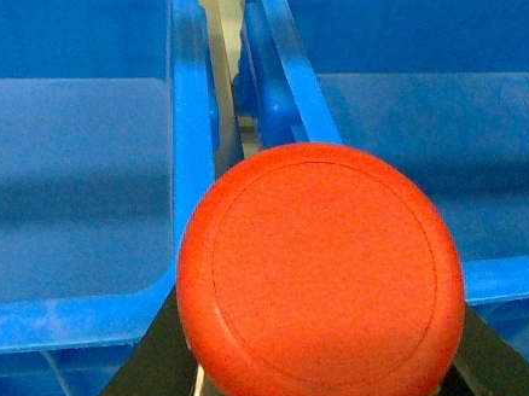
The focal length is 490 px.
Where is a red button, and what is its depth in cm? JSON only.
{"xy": [320, 278], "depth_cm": 6.1}
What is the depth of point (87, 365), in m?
0.15
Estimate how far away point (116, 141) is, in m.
0.41
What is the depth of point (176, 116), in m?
0.21
